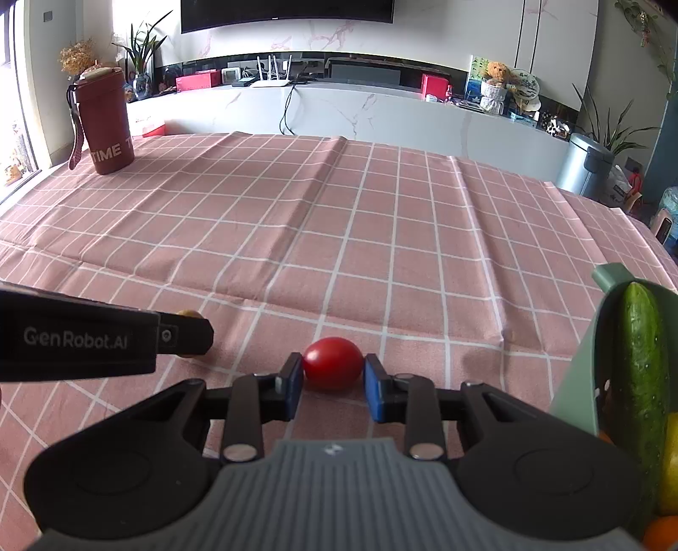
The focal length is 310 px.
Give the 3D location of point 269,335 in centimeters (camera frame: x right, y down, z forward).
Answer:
(-3.9, 3.0, 18.7)

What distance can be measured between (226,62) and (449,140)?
1.398 meters

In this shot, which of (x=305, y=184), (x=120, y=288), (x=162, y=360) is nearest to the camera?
(x=162, y=360)

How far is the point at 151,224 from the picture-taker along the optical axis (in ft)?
0.885

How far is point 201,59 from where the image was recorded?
1503 millimetres

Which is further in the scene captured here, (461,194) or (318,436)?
(461,194)

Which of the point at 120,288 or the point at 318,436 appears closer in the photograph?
the point at 318,436

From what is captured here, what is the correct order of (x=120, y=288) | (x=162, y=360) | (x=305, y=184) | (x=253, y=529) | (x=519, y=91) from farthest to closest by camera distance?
1. (x=519, y=91)
2. (x=305, y=184)
3. (x=120, y=288)
4. (x=162, y=360)
5. (x=253, y=529)

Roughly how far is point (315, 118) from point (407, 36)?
70.5 cm

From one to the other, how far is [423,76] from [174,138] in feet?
4.948

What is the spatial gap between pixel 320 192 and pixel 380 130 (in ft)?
4.466

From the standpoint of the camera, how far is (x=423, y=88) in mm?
1447

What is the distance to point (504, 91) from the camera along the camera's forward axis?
127.4cm

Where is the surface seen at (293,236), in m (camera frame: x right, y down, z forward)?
(-0.034, -0.040, 0.259)

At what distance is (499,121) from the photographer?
4.258 feet

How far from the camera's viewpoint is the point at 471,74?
1.335 m

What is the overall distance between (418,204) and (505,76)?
5.264 feet

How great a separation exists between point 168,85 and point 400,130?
1.599m

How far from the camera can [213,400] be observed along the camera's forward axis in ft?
0.282

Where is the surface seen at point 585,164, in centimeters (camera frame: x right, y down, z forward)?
(112.8, -54.2, 101.3)

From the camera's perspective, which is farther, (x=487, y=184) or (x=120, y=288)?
(x=487, y=184)

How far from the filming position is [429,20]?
3.892 feet

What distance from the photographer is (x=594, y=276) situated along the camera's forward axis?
124 millimetres
